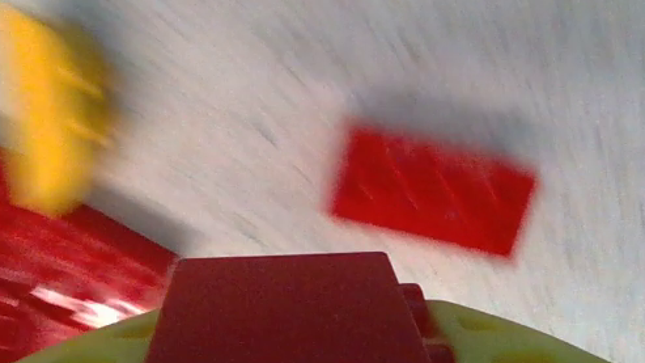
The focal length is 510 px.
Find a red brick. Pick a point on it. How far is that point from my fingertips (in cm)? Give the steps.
Where the fingertips would meet: pixel (301, 332), depth ≈ 9.3 cm
Red brick: pixel (292, 346), depth ≈ 7.1 cm
Forward = object depth - fingertip depth = 7.1 - 9.3 = -2.2 cm
Right of the fingertips ≈ -0.2 cm
Down from the fingertips ≈ -0.6 cm
Distance = √(forward² + right² + down²) = √((-2.2)² + (-0.2)² + (-0.6)²) = 2.3 cm
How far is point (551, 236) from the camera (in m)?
0.187
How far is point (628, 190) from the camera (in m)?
0.184
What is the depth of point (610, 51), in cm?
17.6
